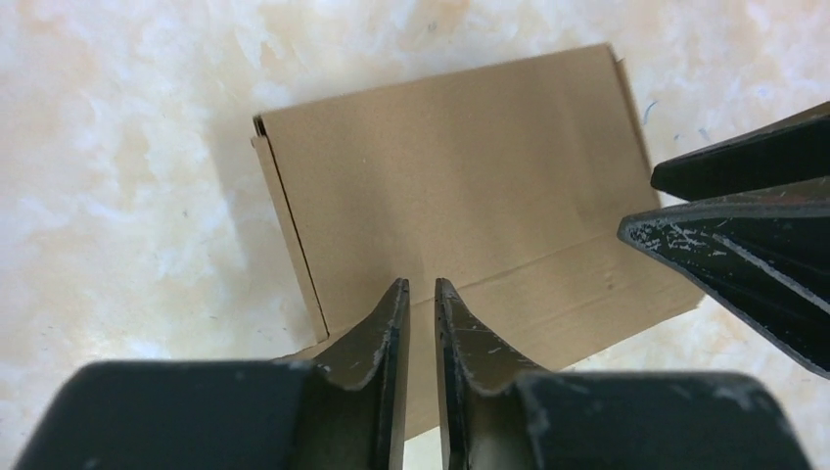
From the wrist camera view, how far is the box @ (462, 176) from the fingertips? (in inches) No need to be exact. -> 2 inches.
